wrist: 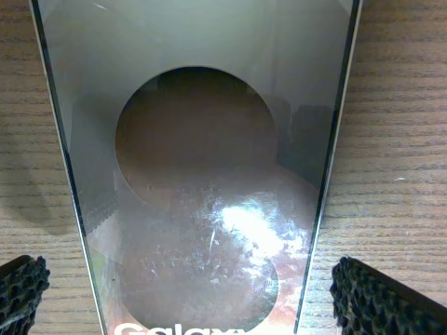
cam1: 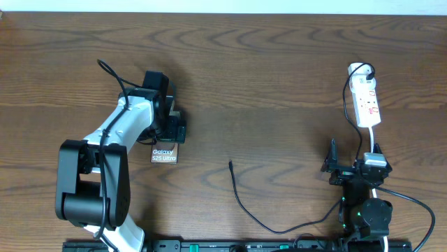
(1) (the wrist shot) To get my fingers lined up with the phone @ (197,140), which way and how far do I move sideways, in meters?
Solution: 0.003 m right
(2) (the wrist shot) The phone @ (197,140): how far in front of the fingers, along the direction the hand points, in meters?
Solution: ~0.016 m
